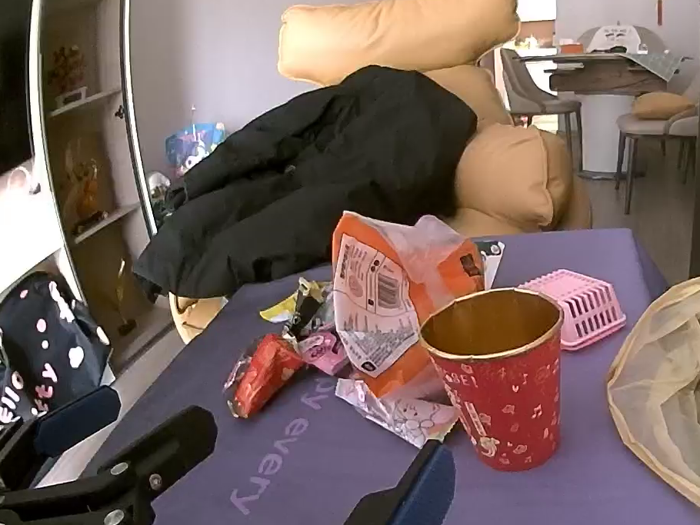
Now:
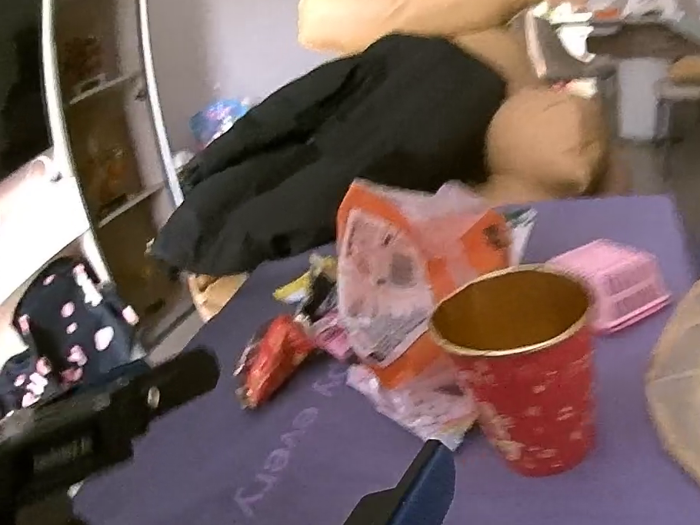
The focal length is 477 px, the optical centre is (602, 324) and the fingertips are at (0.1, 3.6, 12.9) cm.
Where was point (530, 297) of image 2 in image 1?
[507, 311]
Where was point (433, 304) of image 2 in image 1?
[418, 321]
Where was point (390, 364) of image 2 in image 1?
[381, 373]
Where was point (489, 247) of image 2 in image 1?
[465, 274]
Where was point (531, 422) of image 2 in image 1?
[507, 420]
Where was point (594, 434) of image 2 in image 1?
[559, 435]
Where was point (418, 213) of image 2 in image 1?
[402, 242]
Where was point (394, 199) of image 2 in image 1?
[380, 229]
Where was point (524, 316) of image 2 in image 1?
[502, 326]
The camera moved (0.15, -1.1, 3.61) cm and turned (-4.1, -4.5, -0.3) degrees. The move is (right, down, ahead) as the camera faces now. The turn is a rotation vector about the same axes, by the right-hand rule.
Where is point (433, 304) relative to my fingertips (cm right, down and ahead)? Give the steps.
Same point in image 1: (418, 321)
Lens distortion: too large to triangulate
Estimated depth ≈ 26.3 cm
Right of the camera ≈ -9.8 cm
Down from the camera ≈ -1.2 cm
Offset = (right, down, depth) − fingertips = (-9.8, -1.2, 26.3) − (0.1, 3.6, 12.9) = (-9.9, -4.8, 13.4) cm
Between the fingers? no
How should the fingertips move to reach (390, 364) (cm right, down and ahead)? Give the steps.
Same point in image 1: (381, 373)
Lens distortion: too large to triangulate
Estimated depth ≈ 22.7 cm
Right of the camera ≈ -10.9 cm
Down from the camera ≈ 2.0 cm
Offset = (right, down, depth) − fingertips = (-10.9, 2.0, 22.7) − (0.1, 3.6, 12.9) = (-11.0, -1.6, 9.8) cm
Between the fingers? no
